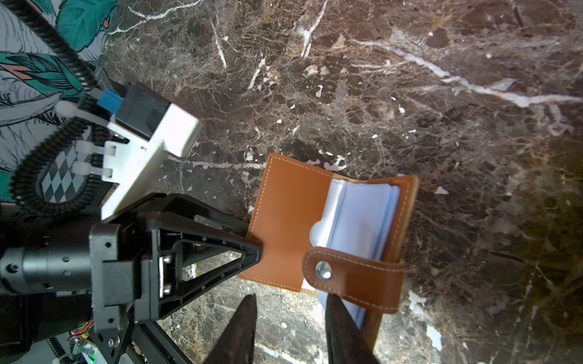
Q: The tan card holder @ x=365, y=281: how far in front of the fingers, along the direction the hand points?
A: roughly 0.007 m
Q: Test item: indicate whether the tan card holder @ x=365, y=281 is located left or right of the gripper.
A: right
